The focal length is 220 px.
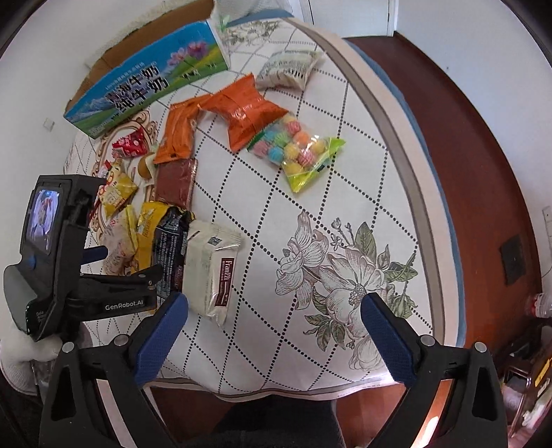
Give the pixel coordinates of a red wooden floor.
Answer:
[479,170]

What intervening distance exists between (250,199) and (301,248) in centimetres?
7.6

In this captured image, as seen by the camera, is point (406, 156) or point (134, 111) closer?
point (406, 156)

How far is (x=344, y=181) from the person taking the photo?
0.221m

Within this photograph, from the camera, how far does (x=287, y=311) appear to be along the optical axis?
0.698 ft

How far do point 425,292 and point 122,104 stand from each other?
540mm

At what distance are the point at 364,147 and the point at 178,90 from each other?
309mm

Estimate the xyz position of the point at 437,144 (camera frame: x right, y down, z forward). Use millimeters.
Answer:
(850, -426, 855)

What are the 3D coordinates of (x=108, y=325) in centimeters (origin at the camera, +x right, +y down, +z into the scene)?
(-32.0, 19.1, 28.8)

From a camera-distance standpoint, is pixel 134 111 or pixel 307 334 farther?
pixel 134 111

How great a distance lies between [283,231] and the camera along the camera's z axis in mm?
222

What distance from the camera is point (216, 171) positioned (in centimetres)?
25.0

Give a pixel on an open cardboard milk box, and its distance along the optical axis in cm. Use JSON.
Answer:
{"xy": [148, 81], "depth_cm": 25.6}

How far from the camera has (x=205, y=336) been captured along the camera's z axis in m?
0.231

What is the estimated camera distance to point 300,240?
21.7cm

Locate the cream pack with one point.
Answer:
(212,268)

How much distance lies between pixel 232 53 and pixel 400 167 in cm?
31.1

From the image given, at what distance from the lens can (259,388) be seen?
0.210 metres

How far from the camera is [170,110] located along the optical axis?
0.893 ft
